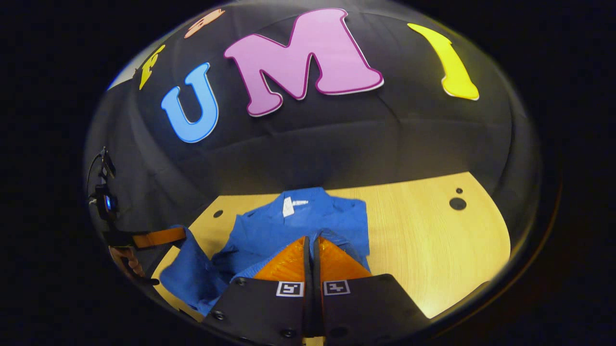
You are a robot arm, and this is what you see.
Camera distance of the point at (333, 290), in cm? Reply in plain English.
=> The distance between the lens and the point at (333, 290) is 6cm.
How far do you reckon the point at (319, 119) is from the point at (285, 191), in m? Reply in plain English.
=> The point at (319, 119) and the point at (285, 191) sit about 0.32m from each other.
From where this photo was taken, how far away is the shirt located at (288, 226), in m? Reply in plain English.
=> The z-distance from the camera to the shirt located at (288, 226) is 0.40m.
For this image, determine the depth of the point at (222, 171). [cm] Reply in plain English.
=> The camera sees the point at (222, 171) at a depth of 55cm.
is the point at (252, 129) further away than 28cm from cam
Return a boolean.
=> True
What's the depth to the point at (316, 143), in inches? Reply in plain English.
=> The point at (316, 143) has a depth from the camera of 16in.
